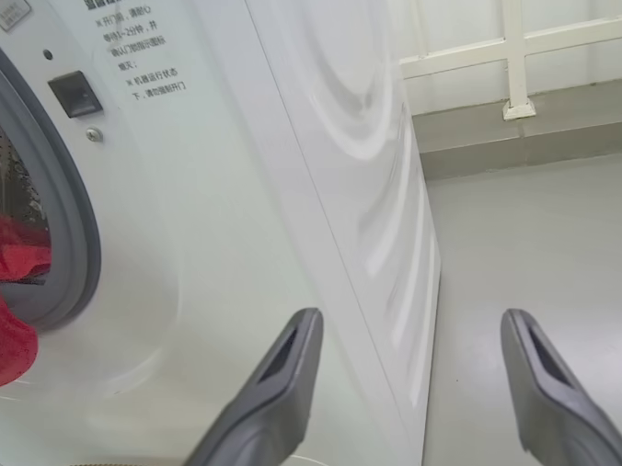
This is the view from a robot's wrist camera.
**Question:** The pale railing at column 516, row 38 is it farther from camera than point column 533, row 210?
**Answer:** Yes

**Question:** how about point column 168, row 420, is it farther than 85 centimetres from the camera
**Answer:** No

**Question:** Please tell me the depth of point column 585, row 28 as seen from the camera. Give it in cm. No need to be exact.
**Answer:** 98 centimetres

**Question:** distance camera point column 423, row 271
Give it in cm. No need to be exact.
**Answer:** 63 centimetres

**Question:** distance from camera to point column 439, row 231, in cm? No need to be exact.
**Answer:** 91 centimetres

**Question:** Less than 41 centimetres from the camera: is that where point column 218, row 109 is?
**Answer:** Yes

